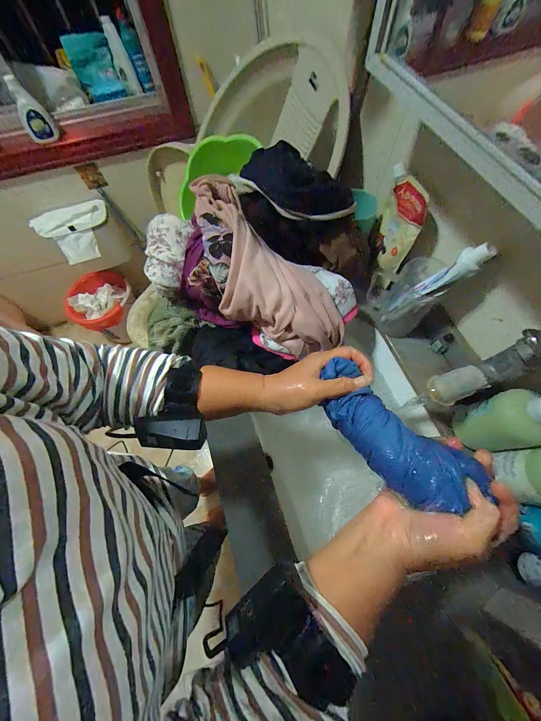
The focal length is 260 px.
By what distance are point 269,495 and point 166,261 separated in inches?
16.00

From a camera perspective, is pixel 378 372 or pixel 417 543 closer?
pixel 417 543

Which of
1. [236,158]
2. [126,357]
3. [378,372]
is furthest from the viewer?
[236,158]

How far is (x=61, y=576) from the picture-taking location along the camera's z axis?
144 mm

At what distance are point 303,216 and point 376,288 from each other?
0.210 meters

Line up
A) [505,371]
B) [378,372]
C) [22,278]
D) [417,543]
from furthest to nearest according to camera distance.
[22,278]
[378,372]
[505,371]
[417,543]

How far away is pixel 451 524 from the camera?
210 mm

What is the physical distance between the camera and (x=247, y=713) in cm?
18.4

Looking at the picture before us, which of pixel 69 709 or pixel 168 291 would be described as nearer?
pixel 69 709

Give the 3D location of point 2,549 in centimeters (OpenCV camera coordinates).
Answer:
(-13.4, 9.5, 12.9)

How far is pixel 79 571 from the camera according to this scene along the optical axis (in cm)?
15.0

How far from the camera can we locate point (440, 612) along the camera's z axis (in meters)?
0.347

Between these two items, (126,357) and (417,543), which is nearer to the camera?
(417,543)

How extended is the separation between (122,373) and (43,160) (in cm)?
112.1

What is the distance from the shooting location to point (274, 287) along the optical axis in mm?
375

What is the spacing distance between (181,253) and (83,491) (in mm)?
335

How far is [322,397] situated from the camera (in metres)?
0.279

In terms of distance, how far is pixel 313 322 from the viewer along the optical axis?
0.397 m

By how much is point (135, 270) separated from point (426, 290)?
133.7 centimetres

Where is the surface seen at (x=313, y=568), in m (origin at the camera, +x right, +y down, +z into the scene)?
(0.039, 0.188, 0.232)

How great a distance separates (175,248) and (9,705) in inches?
16.76

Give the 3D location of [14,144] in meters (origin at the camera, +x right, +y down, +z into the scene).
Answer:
(-0.853, -0.718, 0.856)

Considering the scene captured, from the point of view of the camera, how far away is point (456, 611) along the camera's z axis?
0.339 metres
